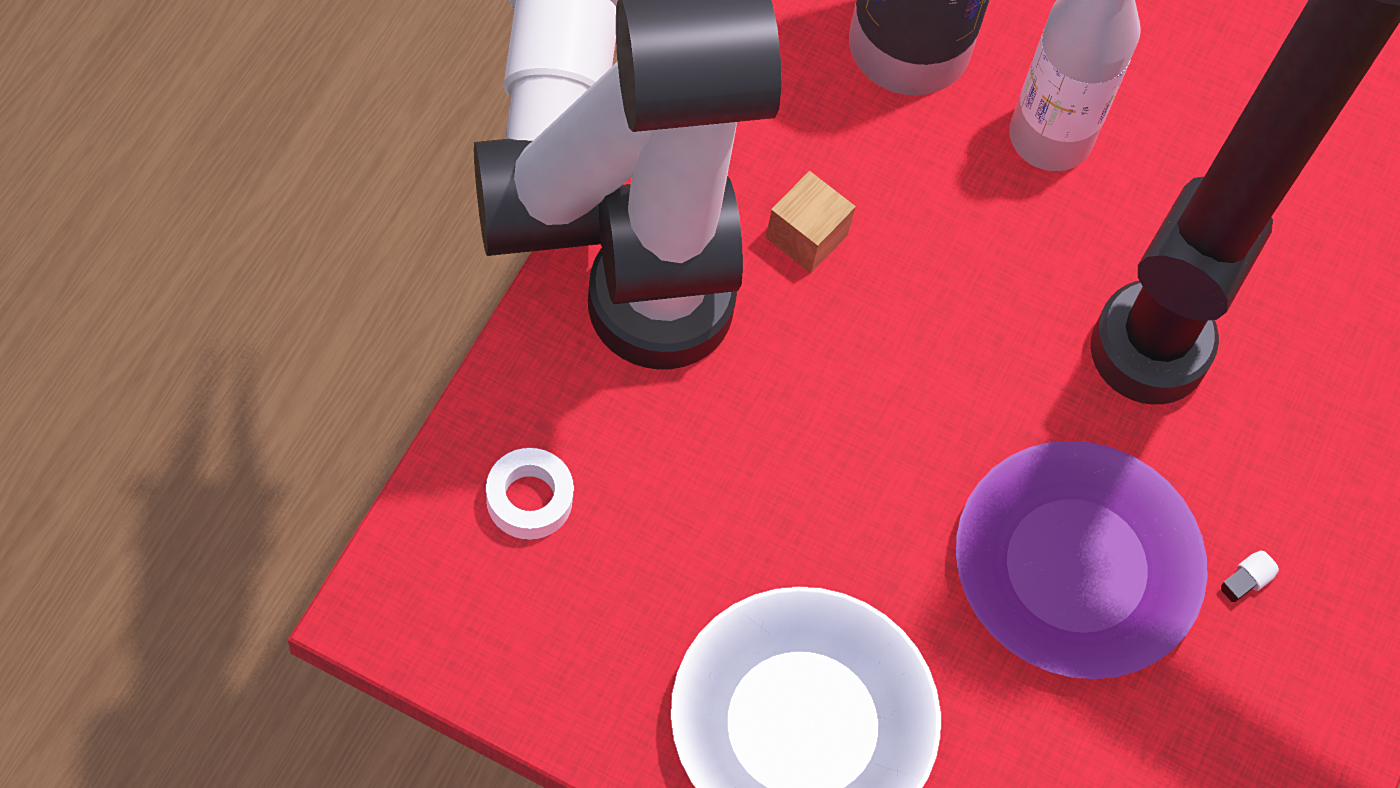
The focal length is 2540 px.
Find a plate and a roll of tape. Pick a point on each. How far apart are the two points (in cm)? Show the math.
Plate: pixel (805, 697), depth: about 158.1 cm
Roll of tape: pixel (532, 467), depth: about 162.0 cm
Offset in the image plane: about 22.3 cm
Depth offset = 162.0 - 158.1 = 3.9 cm
Distance = sqrt(offset in the image plane^2 + depth offset^2) = sqrt(22.3^2 + 3.9^2) = 22.6 cm
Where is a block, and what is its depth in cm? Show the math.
Pixel: (810, 222)
Edge pixels: (785, 253), (834, 190)
Span in the image = sqrt((834 - 785)^2 + (253 - 190)^2) = 80 px
Actual span: about 5.4 cm
Depth = focal length * actual span / span in the image = 2540 * 5.4 / 80 = 171.4 cm
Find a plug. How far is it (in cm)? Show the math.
Pixel: (1250, 576)
Edge pixels: (1226, 595), (1271, 559)
Span in the image = sqrt((1271 - 1226)^2 + (595 - 559)^2) = 58 px
Actual span: about 3.9 cm
Depth = focal length * actual span / span in the image = 2540 * 3.9 / 58 = 170.8 cm
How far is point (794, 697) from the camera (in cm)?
158.0
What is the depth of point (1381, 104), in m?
1.803
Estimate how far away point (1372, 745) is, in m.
1.601
